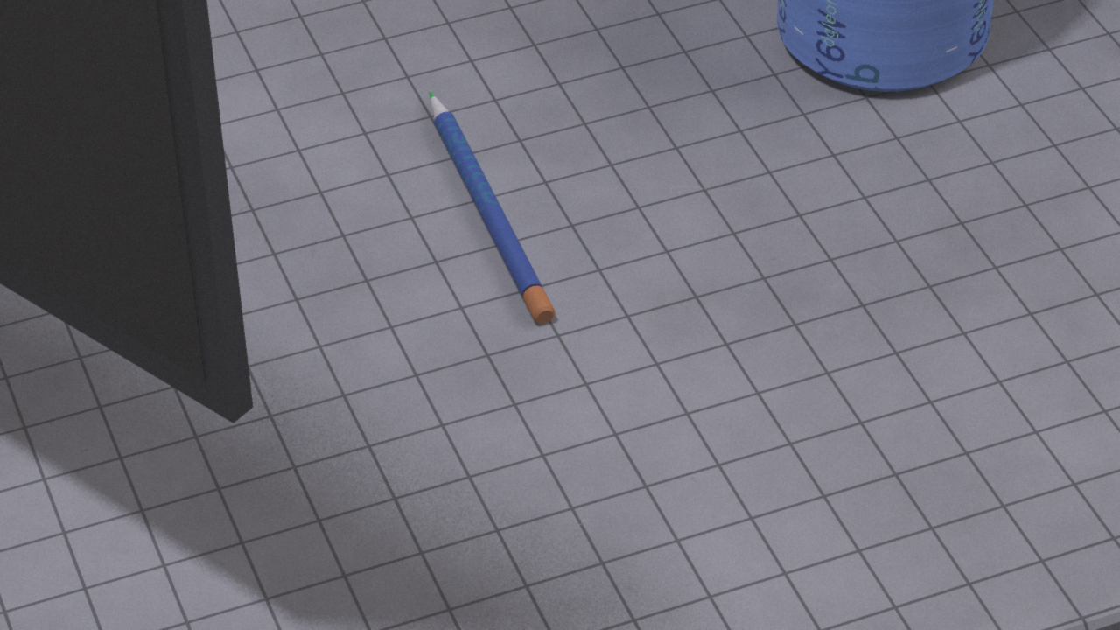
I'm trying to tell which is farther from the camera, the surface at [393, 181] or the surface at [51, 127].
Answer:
The surface at [393, 181]
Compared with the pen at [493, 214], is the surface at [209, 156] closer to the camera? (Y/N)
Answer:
Y
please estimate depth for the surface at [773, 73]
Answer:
About 1051 millimeters
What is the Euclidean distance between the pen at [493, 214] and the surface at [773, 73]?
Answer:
About 129 millimeters
